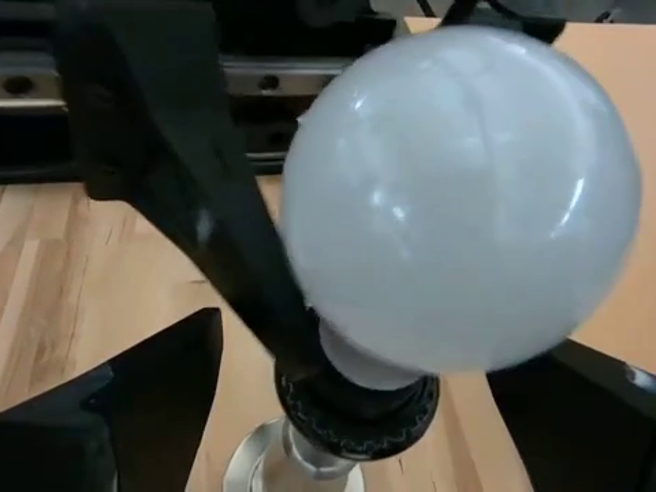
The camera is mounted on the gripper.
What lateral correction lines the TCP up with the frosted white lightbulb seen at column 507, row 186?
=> To line the gripper up with the frosted white lightbulb seen at column 507, row 186, it needs to move 1.8 centimetres to the right.
